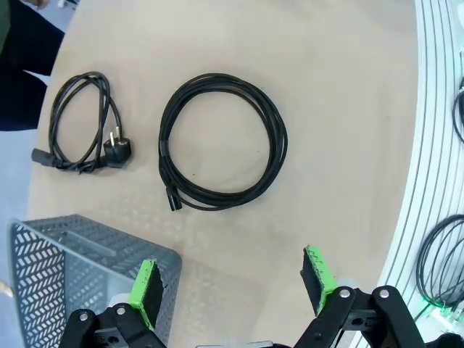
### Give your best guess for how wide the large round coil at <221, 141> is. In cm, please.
approximately 16.2 centimeters

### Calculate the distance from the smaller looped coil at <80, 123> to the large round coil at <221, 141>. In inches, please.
approximately 8.9 inches

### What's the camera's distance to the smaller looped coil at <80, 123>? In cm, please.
approximately 34.7 centimeters

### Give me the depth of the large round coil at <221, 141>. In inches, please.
approximately 13.0 inches

